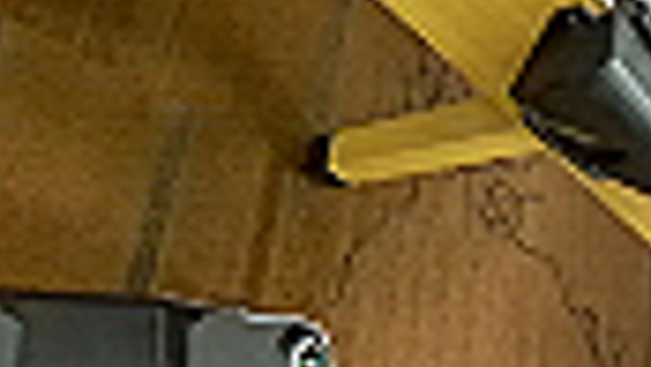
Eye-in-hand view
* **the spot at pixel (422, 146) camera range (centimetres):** 109
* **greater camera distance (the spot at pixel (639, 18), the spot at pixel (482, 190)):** spot at pixel (482, 190)
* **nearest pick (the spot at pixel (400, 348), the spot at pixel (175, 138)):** spot at pixel (175, 138)
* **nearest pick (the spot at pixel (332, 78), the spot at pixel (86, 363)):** spot at pixel (86, 363)
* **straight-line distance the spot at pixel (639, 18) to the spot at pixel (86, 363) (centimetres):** 64
